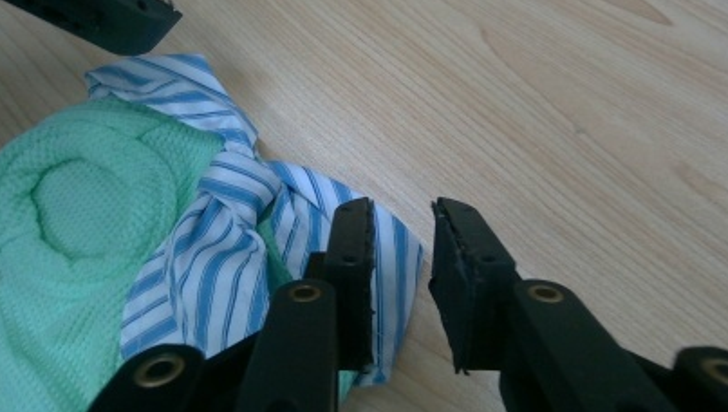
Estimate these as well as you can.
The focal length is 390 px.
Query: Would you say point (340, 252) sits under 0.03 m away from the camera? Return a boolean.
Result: False
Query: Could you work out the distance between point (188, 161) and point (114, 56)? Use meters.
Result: Around 0.076 m.
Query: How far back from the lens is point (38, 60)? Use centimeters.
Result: Around 17.9 cm.
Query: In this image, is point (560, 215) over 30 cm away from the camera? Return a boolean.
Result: False
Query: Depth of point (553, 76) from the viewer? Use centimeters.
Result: Around 15.4 cm.
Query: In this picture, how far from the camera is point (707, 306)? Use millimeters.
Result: Around 125 mm.
